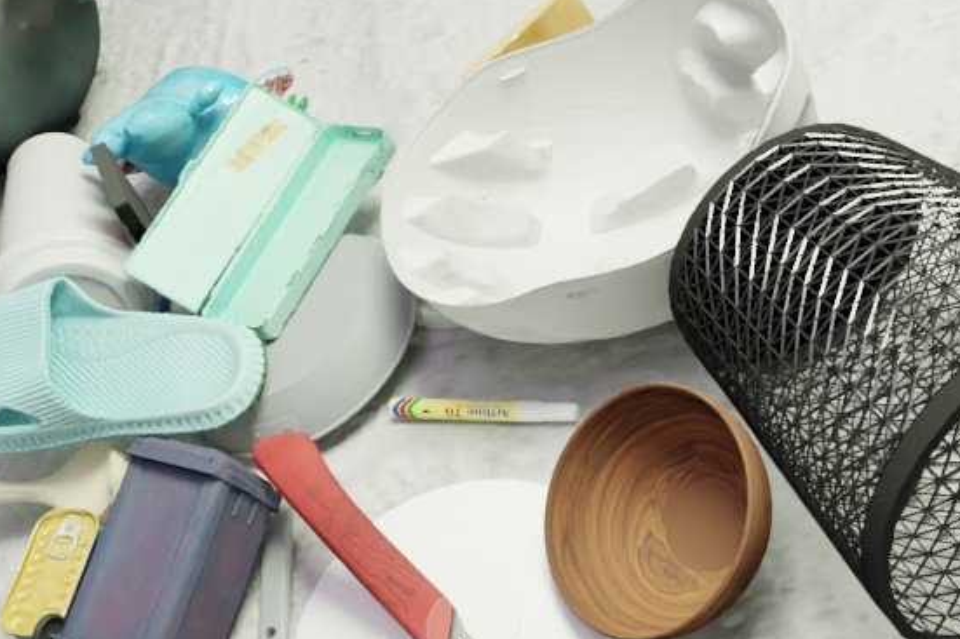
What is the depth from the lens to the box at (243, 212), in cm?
117.8
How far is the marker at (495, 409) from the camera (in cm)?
107.2
